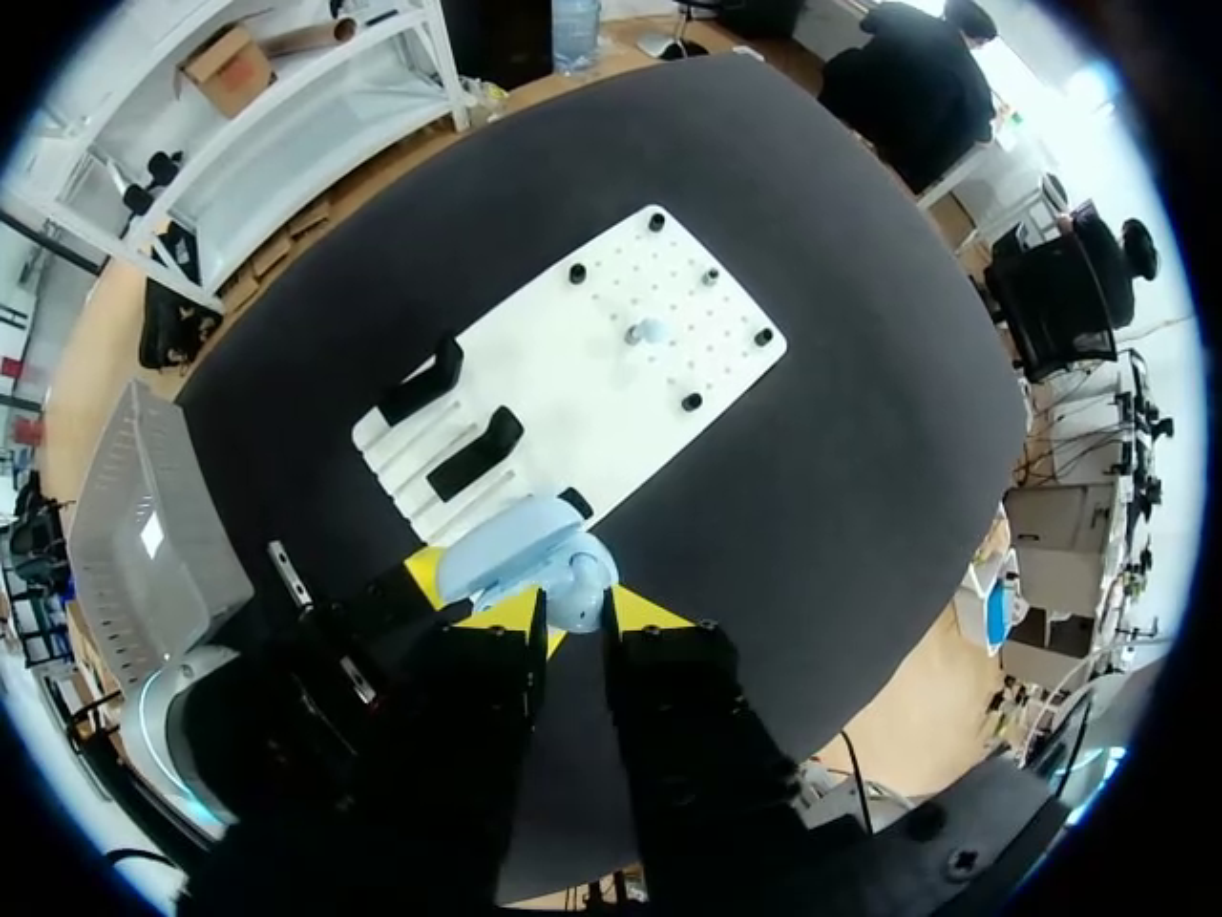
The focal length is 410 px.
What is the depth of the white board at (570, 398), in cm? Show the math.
True size ≈ 15.9 cm
Edges: (495, 308), (642, 484)
Apparent size = √((642 − 495)² + (484 − 308)²) = 229 px
Depth = focal length × true size ÷ apparent size = 410 × 15.9 ÷ 229 = 28.5 cm
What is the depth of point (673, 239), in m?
0.28
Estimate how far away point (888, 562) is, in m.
0.28
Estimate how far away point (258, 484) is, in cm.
25.1
